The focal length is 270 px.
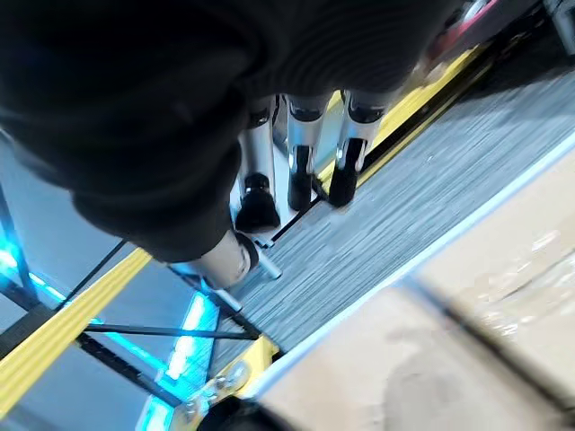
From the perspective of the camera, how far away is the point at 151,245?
76mm

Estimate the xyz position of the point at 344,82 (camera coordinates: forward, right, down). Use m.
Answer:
(0.075, 0.018, -0.039)

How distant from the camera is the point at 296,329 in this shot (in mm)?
1152

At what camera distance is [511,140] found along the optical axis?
1.101 meters

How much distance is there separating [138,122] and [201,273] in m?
0.055

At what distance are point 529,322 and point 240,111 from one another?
206 millimetres

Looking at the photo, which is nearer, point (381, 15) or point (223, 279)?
point (381, 15)

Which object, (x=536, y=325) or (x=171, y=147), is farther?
(x=536, y=325)

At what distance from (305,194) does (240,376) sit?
774 millimetres

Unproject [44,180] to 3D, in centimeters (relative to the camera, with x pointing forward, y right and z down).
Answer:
(6.3, -5.4, -1.0)

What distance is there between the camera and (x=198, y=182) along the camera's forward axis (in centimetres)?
6.6

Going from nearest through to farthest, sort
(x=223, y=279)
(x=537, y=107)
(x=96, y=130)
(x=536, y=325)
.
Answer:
(x=96, y=130), (x=223, y=279), (x=536, y=325), (x=537, y=107)

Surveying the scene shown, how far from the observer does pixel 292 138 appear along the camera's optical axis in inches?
5.16

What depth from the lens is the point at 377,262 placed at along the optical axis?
1.112 m

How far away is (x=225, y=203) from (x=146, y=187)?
0.022 meters

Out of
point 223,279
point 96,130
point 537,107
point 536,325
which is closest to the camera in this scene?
point 96,130

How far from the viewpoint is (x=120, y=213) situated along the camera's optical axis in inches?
2.61

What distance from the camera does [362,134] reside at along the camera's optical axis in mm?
127

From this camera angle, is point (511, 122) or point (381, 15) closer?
point (381, 15)

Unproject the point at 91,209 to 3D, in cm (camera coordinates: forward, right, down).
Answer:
(6.6, -4.6, -0.3)

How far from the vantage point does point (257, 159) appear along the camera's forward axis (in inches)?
4.43

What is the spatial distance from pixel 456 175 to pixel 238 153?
53.88 inches

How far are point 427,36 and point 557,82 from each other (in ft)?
5.534
